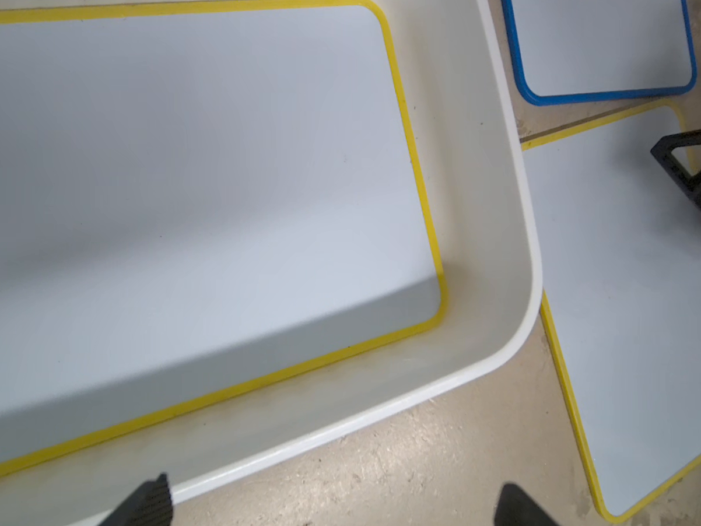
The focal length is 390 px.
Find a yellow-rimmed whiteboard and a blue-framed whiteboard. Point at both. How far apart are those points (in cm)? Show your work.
Yellow-rimmed whiteboard: at (638, 316), depth ~ 33.6 cm
Blue-framed whiteboard: at (595, 0), depth ~ 32.9 cm
Difference in the image plane ~ 25.3 cm
Depth difference = 33.6 - 32.9 = 0.7 cm
Distance = sqrt(difference in the image plane**2 + depth difference**2) = sqrt(25.3**2 + 0.7**2) = 25.3 cm
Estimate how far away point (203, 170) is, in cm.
23.3
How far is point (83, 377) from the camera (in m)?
0.21
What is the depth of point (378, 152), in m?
0.27
